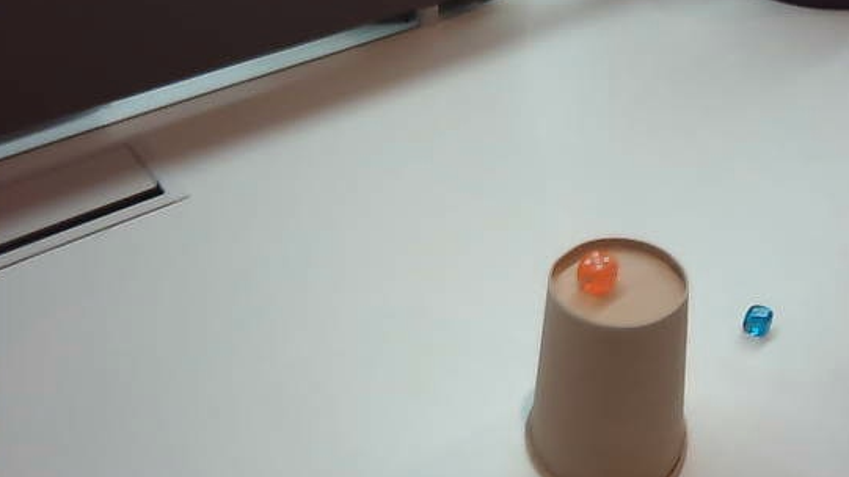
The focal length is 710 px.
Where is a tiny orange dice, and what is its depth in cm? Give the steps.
Pixel: (597, 269)
Edges: (597, 250), (597, 295)
Size in pixels = 295 − 250 = 45 px
True size ≈ 1.8 cm
Distance from the camera = focal length × true size ÷ size in pixels = 710 × 1.8 ÷ 45 = 28.4 cm
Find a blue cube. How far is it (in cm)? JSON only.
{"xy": [757, 324], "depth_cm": 36.8}
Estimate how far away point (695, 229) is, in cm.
44.5
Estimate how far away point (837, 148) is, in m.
0.51
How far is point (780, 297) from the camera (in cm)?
39.5
